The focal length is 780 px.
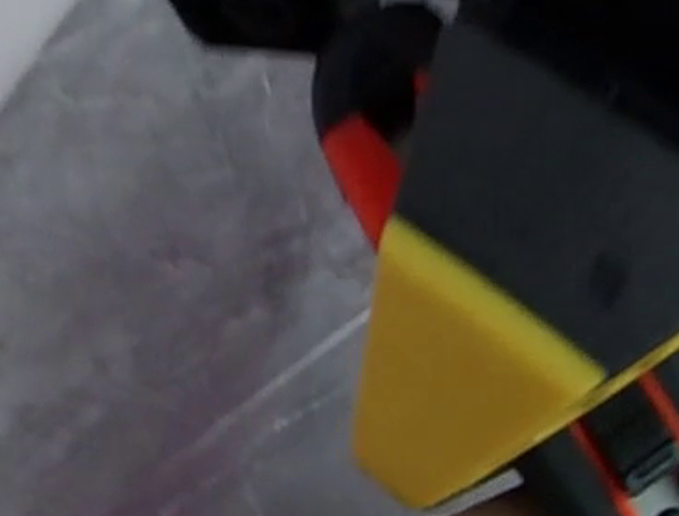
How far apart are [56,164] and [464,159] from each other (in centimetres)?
36.8

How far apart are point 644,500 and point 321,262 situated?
0.261 meters

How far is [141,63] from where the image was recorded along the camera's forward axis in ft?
1.534

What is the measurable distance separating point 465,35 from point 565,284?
1.65 inches

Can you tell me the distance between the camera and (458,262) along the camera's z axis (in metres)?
0.103

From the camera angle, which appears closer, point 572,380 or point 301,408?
point 572,380

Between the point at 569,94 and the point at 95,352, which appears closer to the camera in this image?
the point at 569,94

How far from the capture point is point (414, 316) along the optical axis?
0.105 meters

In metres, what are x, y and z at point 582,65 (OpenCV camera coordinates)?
(0.039, -0.031, 0.115)

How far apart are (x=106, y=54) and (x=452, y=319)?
0.435 m

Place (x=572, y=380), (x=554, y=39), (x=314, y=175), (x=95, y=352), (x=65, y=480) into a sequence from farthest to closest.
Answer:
(x=314, y=175), (x=95, y=352), (x=65, y=480), (x=554, y=39), (x=572, y=380)

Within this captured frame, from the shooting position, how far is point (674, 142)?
0.346 feet

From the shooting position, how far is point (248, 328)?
34.9 centimetres

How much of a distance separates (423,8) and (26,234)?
309 mm

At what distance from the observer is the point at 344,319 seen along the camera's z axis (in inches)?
13.65

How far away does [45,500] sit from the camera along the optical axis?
0.310m

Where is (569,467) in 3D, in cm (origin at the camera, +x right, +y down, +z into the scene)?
(3.7, 3.2, 11.5)

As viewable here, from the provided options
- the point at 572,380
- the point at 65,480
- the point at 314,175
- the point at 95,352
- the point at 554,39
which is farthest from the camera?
the point at 314,175

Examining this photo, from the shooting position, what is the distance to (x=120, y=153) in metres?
0.423

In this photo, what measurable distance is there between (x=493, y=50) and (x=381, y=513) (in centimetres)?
22.3

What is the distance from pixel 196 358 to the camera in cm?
34.4

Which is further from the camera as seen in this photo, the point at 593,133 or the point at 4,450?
the point at 4,450

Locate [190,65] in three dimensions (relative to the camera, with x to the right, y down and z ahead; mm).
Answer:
(-88, -119, 460)
